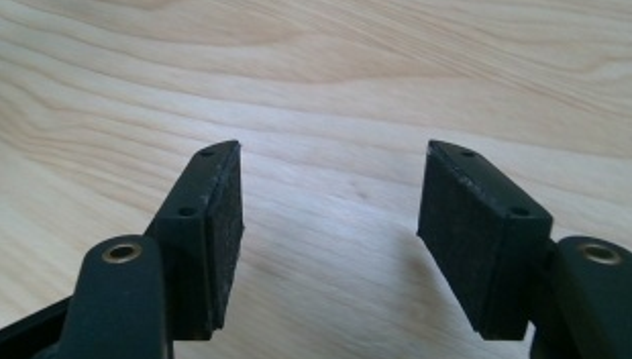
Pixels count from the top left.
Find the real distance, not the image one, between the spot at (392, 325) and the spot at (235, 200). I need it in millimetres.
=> 49 mm.
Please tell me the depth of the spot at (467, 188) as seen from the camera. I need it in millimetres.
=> 81 mm.
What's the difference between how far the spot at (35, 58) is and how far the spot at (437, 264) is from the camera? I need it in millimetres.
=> 49 mm.
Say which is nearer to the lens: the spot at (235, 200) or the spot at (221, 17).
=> The spot at (235, 200).
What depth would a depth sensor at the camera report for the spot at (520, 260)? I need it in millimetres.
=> 73 mm.
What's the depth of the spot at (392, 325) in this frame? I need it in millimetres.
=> 110 mm.
